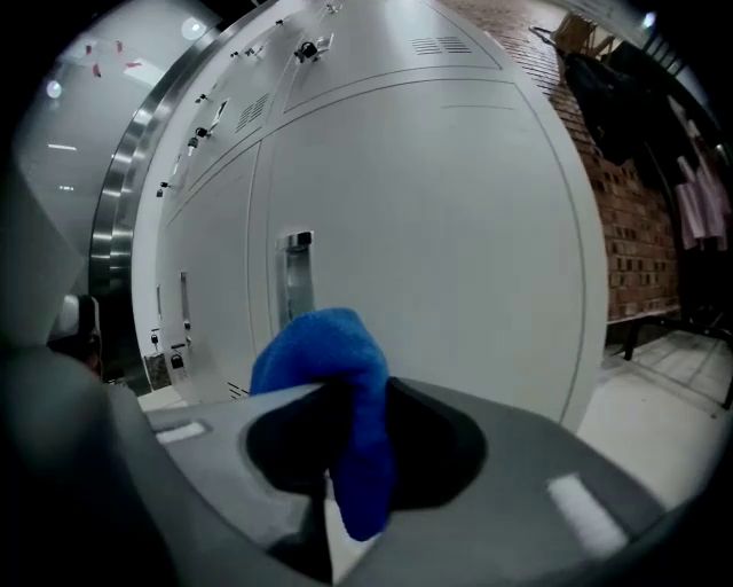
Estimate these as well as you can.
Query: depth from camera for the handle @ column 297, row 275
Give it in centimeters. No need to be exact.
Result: approximately 14cm
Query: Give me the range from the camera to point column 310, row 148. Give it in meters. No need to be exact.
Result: approximately 0.13m
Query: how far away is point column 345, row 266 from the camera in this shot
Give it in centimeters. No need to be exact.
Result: approximately 13cm
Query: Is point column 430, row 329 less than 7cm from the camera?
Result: no
